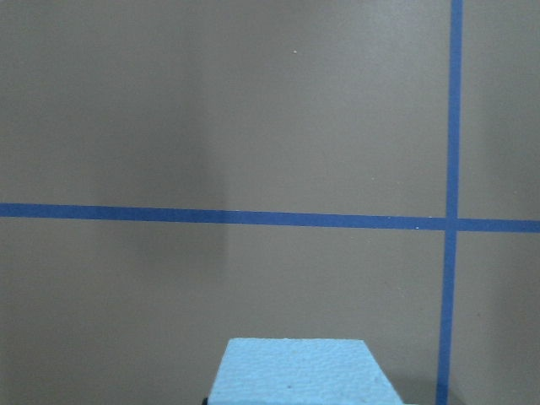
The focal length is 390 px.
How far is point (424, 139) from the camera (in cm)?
31.3
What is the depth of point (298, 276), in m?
0.31
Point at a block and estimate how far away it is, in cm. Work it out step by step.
Pixel: (263, 371)
Endpoints: (218, 371), (381, 371)
Apparent size = 381 - 218 = 163 px
Real size: about 5.6 cm
Depth = focal length * real size / apparent size = 390 * 5.6 / 163 = 13.4 cm
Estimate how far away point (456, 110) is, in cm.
31.4
